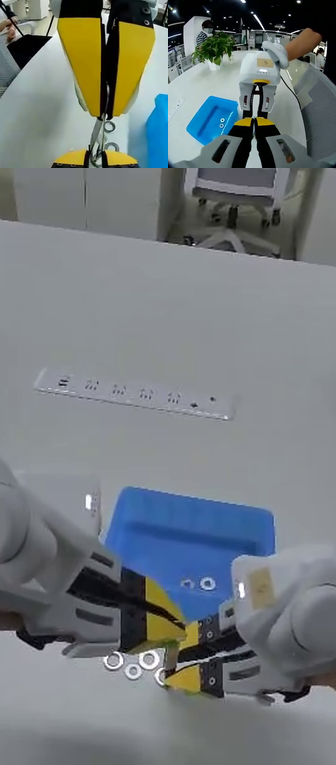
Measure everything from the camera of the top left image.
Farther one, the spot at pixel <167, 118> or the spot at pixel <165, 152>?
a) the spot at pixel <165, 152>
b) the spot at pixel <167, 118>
b) the spot at pixel <167, 118>
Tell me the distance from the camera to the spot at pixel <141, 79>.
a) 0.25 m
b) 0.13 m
a) 0.25 m
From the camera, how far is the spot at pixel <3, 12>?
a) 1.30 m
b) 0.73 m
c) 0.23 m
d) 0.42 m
b) 0.73 m
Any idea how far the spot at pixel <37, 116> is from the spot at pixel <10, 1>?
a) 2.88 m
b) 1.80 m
a) 2.88 m
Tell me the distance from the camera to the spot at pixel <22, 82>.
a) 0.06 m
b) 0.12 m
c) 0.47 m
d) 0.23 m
d) 0.23 m
